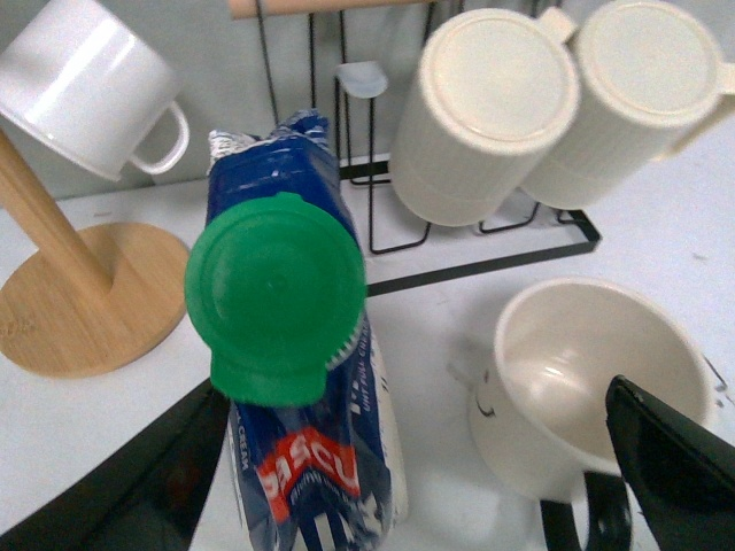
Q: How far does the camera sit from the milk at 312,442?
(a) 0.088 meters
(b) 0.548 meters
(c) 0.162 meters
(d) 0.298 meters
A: (a) 0.088 meters
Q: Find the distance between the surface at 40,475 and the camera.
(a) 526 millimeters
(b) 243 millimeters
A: (b) 243 millimeters
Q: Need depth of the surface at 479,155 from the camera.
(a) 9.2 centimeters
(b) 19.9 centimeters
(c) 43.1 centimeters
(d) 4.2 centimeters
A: (b) 19.9 centimeters
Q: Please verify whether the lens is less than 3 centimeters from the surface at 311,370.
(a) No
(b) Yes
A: (a) No
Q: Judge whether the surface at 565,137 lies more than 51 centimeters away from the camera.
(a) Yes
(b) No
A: (b) No
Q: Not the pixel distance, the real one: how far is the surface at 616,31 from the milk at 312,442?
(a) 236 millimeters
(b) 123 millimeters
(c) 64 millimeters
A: (a) 236 millimeters
